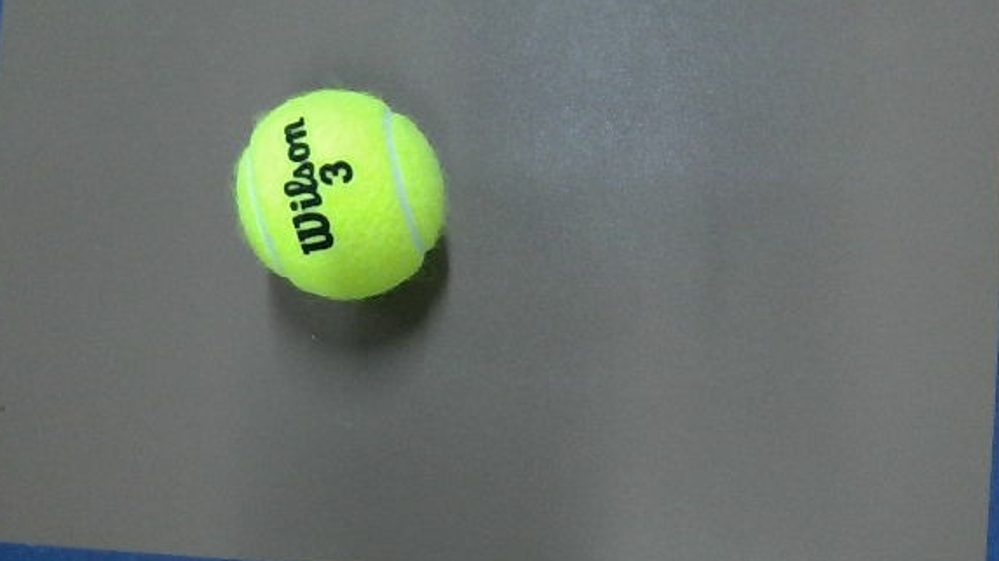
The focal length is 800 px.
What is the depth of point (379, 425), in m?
0.31
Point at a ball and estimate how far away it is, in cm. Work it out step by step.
Pixel: (339, 175)
Edge pixels: (252, 134), (424, 252)
Apparent size = √((424 - 252)² + (252 - 134)²) = 209 px
Actual size ≈ 6.5 cm
Depth = focal length · actual size / apparent size = 800 · 6.5 / 209 = 24.9 cm
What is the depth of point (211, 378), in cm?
31.2
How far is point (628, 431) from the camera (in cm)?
30.2
